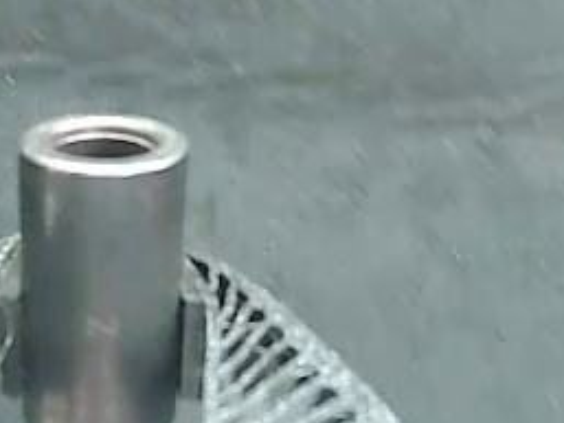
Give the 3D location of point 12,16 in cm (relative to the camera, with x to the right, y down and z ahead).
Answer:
(-6.4, -4.6, 23.0)

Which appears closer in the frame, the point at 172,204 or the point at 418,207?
the point at 172,204

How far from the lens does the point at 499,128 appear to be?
246 millimetres

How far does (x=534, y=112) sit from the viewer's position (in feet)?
0.819

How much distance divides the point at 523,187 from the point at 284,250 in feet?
0.192

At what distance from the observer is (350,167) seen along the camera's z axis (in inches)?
9.25

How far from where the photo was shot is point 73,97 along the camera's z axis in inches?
8.90

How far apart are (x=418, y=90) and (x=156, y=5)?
0.066m

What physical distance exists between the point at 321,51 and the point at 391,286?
5.9 cm

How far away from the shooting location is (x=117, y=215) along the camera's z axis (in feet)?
0.362

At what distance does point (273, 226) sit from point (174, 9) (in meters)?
0.059

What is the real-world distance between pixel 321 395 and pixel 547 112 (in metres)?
0.160

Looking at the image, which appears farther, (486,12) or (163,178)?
(486,12)

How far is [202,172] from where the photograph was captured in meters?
0.227

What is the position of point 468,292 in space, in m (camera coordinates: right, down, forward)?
(0.040, 0.017, 0.230)

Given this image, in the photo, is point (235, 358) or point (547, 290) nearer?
point (235, 358)

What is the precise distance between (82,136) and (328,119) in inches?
4.83

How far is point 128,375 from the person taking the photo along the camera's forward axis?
0.118 meters

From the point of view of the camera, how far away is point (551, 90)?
253 millimetres

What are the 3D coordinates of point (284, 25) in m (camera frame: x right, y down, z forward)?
(0.001, -0.045, 0.244)

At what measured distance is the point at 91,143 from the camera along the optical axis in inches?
4.77
